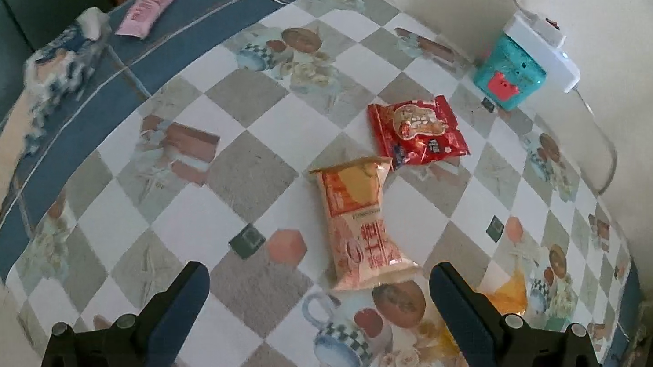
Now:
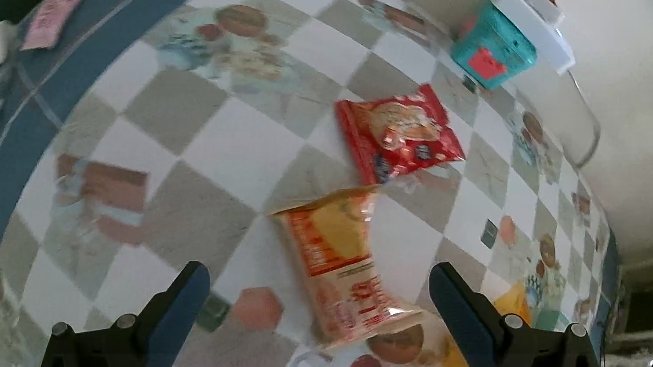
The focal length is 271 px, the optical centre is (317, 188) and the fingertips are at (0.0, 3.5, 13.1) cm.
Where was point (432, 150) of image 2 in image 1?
[441, 144]
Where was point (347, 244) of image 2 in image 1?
[362, 192]
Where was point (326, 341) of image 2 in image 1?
[336, 280]
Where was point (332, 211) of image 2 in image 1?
[354, 169]
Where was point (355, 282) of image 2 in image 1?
[364, 222]
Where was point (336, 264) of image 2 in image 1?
[351, 208]
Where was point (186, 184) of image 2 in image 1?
[248, 147]
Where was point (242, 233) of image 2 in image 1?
[285, 186]
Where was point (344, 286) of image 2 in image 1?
[356, 225]
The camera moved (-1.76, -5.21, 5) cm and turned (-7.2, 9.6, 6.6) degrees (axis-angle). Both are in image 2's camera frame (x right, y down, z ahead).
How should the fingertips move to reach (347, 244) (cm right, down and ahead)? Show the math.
Match in image 1: (362, 192)
Lens distortion: small
Without the rotation = (362, 192) rotated by (7.2, -9.6, -6.6) degrees = (315, 155)
Shift in y = 155 - 244 = -89 px
Pixels from centre = 155 - 188 = -33 px
Depth = (focal length * move down - pixels from centre * move ahead) / shift = (271 * (-5.21) - (-33) * 5) / (-89) = (-1411.91 - (-165)) / (-89) = -1246.91 / (-89) = 14.0 cm
Right of the camera = (x - centre x) * depth / focal length = (347 - 317) * 14.0 / 271 = 1.5 cm
Down from the camera = (y - centre y) * depth / focal length = (244 - 188) * 14.0 / 271 = 2.9 cm
From the fingertips = (right, down, depth) - fingertips = (1.5, 2.9, 14.0) - (0.0, 3.5, 13.1) = (1.5, -0.6, 0.9) cm
Would the fingertips close on that exact spot? maybe
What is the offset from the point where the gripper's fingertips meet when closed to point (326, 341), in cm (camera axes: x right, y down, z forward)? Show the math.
Match in image 1: (336, 280)
Lens distortion: too large to triangulate
Depth ~ 14.7 cm
Right of the camera ~ 0.5 cm
Down from the camera ~ 9.4 cm
From the fingertips = (right, down, depth) - fingertips = (0.5, 9.4, 14.7) - (0.0, 3.5, 13.1) = (0.5, 5.9, 1.6) cm
Would the fingertips close on that exact spot? no
